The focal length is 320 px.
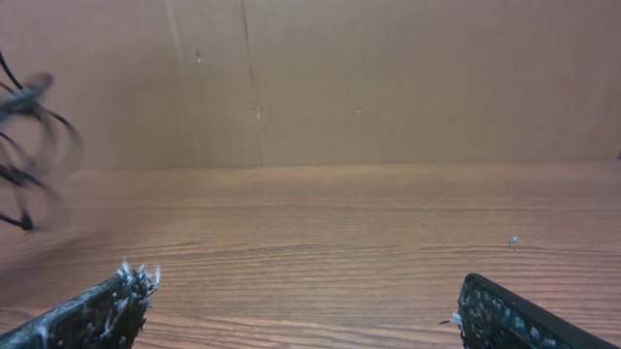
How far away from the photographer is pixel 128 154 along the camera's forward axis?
69.2cm

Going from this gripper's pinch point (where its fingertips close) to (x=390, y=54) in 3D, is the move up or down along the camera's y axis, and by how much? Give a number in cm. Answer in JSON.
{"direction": "up", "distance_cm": 24.0}

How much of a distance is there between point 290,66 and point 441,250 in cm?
39.8

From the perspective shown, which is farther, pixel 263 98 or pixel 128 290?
pixel 263 98

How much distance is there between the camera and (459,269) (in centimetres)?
35.1

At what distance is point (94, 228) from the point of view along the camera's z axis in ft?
1.605

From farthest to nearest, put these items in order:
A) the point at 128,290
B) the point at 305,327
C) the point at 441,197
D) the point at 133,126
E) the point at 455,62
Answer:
the point at 133,126, the point at 455,62, the point at 441,197, the point at 305,327, the point at 128,290

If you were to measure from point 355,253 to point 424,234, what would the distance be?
9.9 cm

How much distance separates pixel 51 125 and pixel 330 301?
2.390ft

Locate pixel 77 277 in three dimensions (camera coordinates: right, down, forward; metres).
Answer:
(-0.285, 0.130, 0.386)

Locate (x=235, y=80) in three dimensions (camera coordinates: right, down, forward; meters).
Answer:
(-0.137, -0.175, 0.598)

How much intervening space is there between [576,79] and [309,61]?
0.455 metres

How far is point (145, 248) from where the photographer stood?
432 millimetres

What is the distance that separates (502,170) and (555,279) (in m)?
0.279

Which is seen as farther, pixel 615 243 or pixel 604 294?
pixel 615 243

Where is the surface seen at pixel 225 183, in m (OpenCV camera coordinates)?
(-0.156, 0.020, 0.599)

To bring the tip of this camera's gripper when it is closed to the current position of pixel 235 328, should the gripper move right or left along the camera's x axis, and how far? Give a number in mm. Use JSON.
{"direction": "left", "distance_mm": 70}

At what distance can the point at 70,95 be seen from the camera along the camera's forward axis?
650 millimetres

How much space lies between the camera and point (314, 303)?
324 mm

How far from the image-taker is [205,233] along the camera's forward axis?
455 millimetres

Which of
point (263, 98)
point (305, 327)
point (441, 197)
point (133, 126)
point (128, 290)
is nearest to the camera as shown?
point (128, 290)

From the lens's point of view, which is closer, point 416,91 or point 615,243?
point 615,243

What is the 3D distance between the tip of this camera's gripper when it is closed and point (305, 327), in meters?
0.234

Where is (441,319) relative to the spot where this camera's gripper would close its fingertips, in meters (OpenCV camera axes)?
(0.127, 0.103, 0.200)

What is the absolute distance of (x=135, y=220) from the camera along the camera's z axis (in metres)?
0.501

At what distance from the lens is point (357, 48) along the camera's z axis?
1.797 ft

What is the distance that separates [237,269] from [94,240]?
0.242m
